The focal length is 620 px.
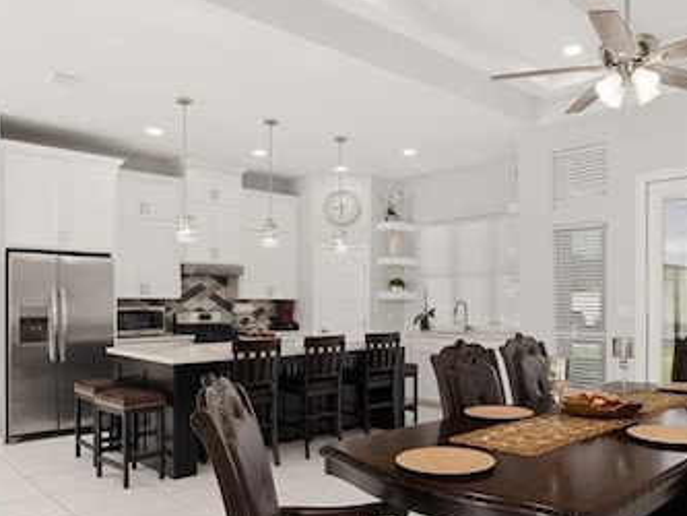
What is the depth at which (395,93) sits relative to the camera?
5.04m

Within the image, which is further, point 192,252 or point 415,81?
point 192,252

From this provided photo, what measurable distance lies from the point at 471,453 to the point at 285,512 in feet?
2.03

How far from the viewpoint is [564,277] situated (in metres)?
5.68

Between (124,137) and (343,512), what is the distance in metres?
5.54

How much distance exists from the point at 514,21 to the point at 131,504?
3993 mm

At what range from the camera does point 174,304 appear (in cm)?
741

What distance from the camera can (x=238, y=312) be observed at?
7.96 m

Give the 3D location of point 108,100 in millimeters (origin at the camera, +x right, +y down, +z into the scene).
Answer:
(-1863, -1249, 5362)

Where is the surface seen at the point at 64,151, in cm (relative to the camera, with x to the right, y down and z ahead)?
(-252, -95, 611)

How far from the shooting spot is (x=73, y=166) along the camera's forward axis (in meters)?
6.17

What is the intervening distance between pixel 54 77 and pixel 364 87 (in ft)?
7.33

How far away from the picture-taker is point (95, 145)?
6.86 meters

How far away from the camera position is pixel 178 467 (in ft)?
14.6

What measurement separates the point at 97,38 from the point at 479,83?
2.86 m

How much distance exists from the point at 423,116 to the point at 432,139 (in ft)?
2.54

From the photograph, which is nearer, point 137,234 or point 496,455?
point 496,455

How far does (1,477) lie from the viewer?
453 centimetres

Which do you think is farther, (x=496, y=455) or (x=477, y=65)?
(x=477, y=65)

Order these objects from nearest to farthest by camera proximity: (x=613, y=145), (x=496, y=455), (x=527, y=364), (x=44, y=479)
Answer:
(x=496, y=455) → (x=527, y=364) → (x=44, y=479) → (x=613, y=145)

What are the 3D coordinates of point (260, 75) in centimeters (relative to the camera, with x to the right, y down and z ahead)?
(-57, -130, 471)

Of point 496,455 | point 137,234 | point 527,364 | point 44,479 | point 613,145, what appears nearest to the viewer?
point 496,455

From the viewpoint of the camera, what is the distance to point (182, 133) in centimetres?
632
